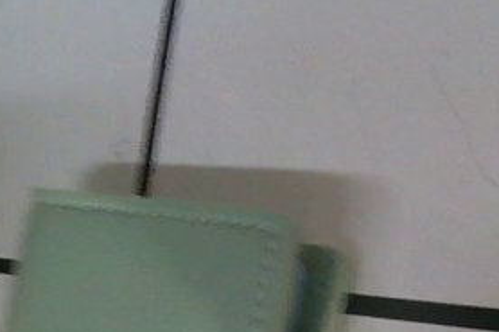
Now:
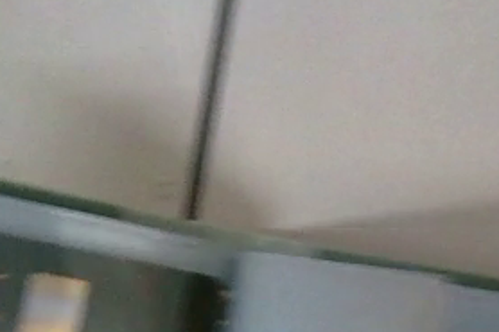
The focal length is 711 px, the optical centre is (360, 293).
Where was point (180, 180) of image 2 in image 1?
[133, 143]
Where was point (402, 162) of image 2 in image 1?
[332, 115]
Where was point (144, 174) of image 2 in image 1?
[101, 140]
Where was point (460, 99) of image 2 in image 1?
[382, 57]
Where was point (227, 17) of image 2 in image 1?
out of view
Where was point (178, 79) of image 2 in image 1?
[132, 51]
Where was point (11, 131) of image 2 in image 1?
out of view
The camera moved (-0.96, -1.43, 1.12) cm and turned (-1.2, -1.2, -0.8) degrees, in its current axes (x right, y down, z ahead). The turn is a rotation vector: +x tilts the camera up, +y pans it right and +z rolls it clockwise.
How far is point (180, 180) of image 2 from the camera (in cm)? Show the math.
Match in image 1: (133, 143)
Lens distortion: small
Without the rotation = (133, 143) rotated by (1.2, 1.2, 0.8) degrees = (150, 125)
Disparity in y = 125 − 180 = -55 px
Pixels from centre = 125 − 293 = -168 px
Depth = (focal length × move down − pixels from centre × move ahead) / disparity = (711 × (-1.43) − (-168) × 1.12) / (-55) = (-1016.73 − (-188.16)) / (-55) = -828.57 / (-55) = 15.1 cm
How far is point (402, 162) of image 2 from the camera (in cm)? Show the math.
Match in image 1: (332, 115)
Lens distortion: small
Without the rotation = (332, 115) rotated by (1.2, 1.2, 0.8) degrees = (349, 99)
Disparity in y = 99 − 162 = -63 px
Pixels from centre = 99 − 293 = -194 px
Depth = (focal length × move down − pixels from centre × move ahead) / disparity = (711 × (-1.43) − (-194) × 1.12) / (-63) = (-1016.73 − (-217.28)) / (-63) = -799.45 / (-63) = 12.7 cm
